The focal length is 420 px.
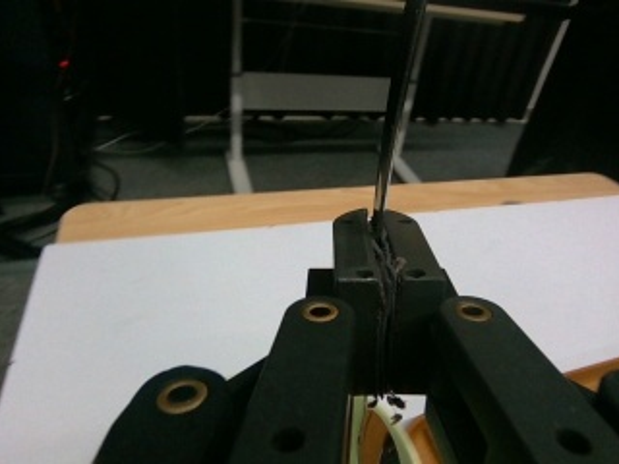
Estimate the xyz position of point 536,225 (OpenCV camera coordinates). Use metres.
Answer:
(0.274, -0.008, 0.489)

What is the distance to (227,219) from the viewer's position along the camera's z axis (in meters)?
0.46

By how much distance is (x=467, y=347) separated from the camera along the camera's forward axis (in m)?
0.06

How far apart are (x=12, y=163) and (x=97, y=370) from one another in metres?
1.26

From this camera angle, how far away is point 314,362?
2.39 inches

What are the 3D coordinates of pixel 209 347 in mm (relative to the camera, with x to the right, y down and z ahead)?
(-71, 82, 304)

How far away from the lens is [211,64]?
69.83 inches

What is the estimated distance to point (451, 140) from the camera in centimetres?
227.1

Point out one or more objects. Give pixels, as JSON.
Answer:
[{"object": "shiny handle", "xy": [397, 103]}]

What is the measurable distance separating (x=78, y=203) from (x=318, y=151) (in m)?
1.02

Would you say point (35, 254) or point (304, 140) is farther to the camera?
point (304, 140)

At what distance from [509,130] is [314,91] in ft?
4.70

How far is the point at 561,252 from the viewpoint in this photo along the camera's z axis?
0.45 metres

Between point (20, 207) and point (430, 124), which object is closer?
point (20, 207)

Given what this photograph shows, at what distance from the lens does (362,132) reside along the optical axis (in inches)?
86.81

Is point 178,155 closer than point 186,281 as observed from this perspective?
No

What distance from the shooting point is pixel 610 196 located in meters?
0.57

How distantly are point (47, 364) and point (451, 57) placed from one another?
2373 millimetres
